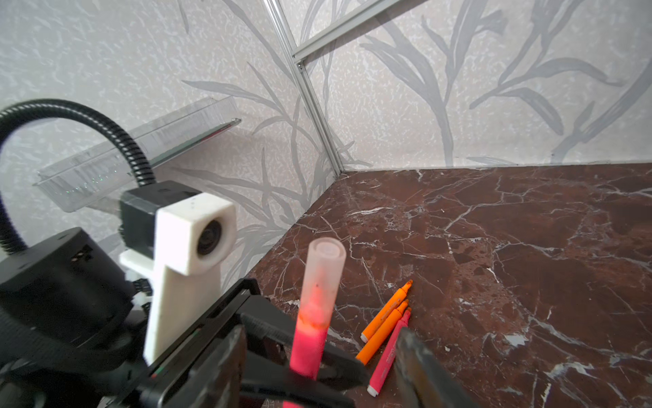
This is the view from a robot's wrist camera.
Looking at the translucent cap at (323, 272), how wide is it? 15 mm
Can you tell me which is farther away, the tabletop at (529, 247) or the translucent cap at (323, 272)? the tabletop
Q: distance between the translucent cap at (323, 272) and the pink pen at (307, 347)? 40 mm
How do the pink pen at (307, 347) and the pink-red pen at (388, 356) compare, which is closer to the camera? the pink pen
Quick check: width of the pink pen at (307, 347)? 14 mm
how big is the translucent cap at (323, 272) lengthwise 37 mm
